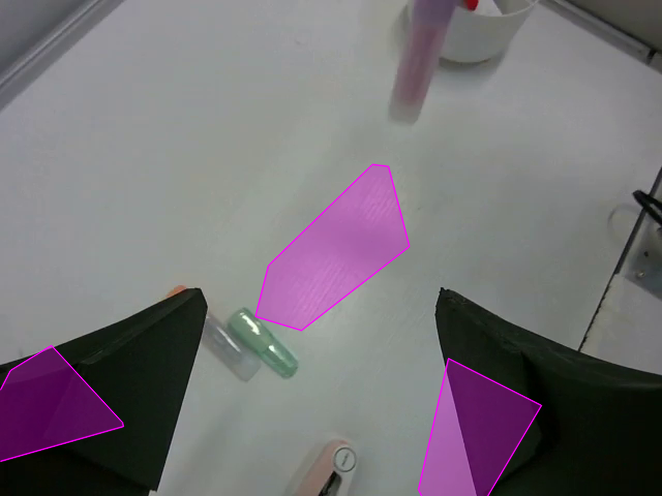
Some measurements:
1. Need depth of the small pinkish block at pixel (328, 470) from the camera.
approx. 371 millimeters
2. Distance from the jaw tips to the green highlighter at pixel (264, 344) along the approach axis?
approx. 108 millimeters
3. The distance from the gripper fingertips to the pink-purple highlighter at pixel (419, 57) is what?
approx. 196 millimeters
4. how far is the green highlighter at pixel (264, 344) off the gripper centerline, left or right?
64 millimeters left
